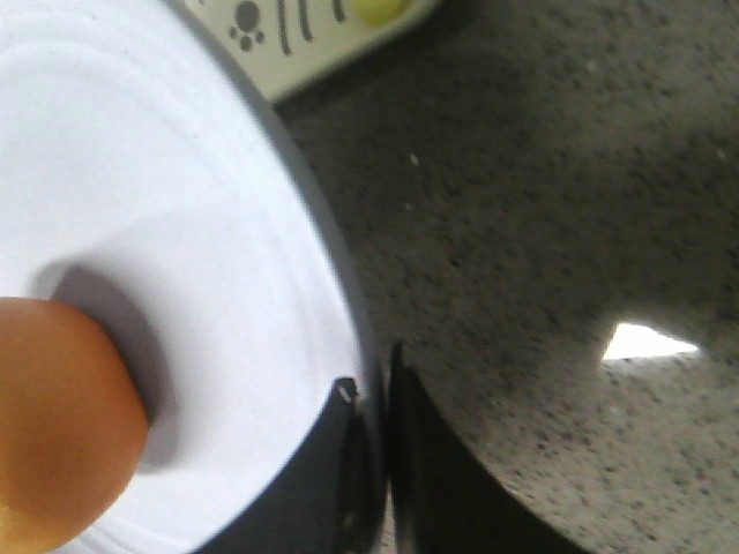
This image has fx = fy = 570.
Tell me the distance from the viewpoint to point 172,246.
Estimated at 14.9 centimeters.
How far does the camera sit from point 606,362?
The camera is 17.4 centimeters from point 606,362.
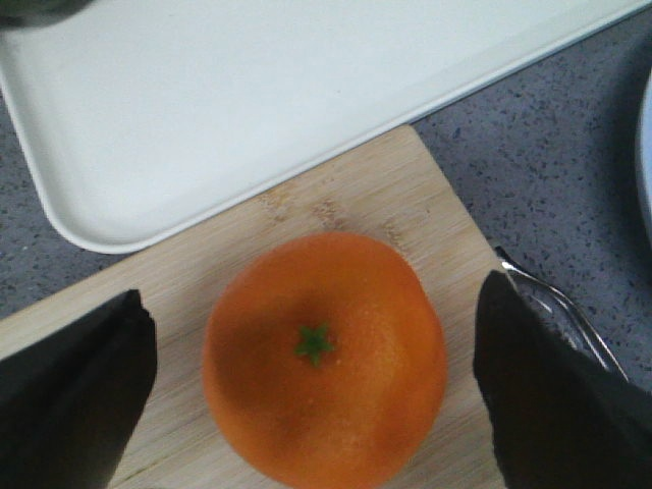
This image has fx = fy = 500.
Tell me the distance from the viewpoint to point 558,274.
Estimated at 20.7 centimeters.
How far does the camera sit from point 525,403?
The camera is 8.8 centimeters from point 525,403.
